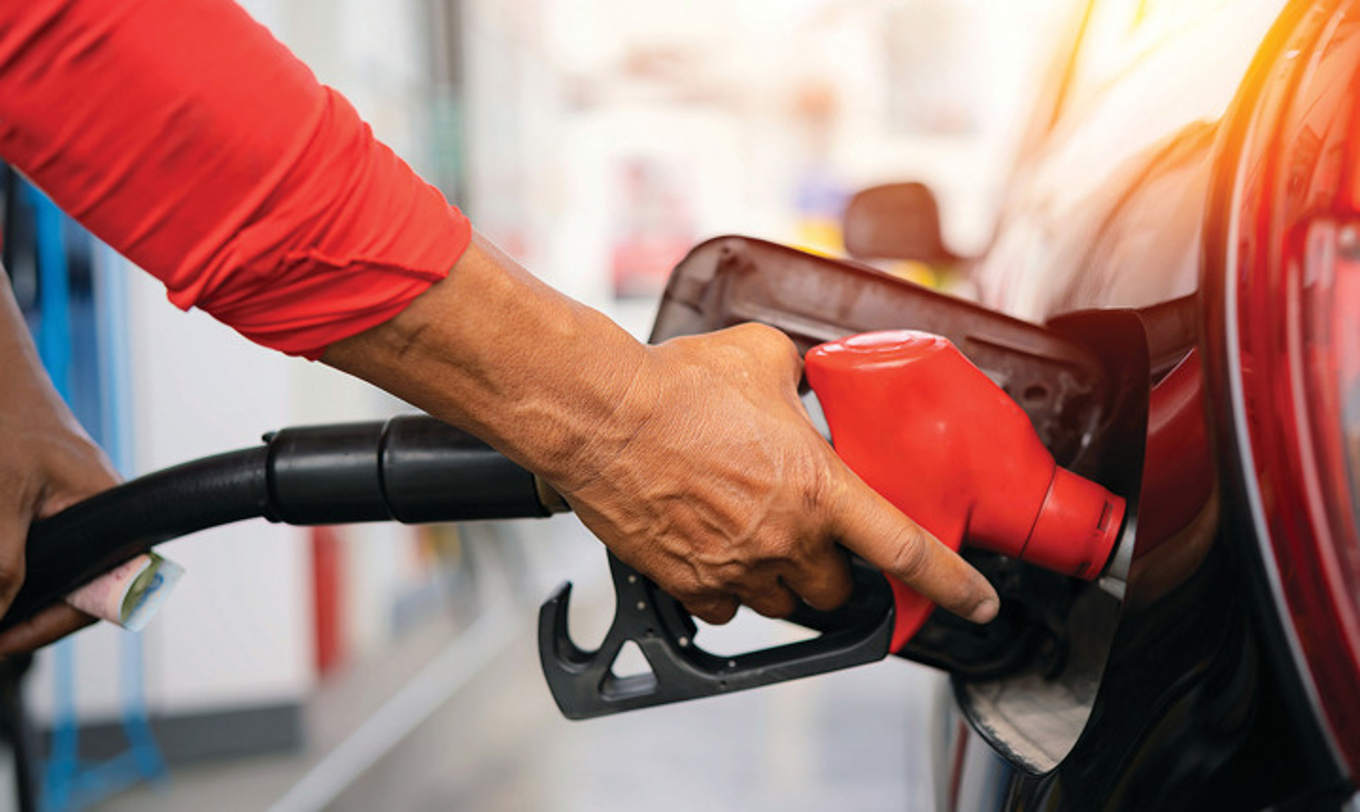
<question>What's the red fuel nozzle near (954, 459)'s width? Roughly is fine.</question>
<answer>147 millimeters</answer>
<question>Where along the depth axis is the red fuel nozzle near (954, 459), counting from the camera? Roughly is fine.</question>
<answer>670 millimeters</answer>
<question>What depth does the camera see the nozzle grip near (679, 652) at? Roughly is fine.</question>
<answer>710 millimeters</answer>
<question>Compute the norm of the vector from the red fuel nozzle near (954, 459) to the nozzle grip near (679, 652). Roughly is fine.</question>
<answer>146 millimeters</answer>
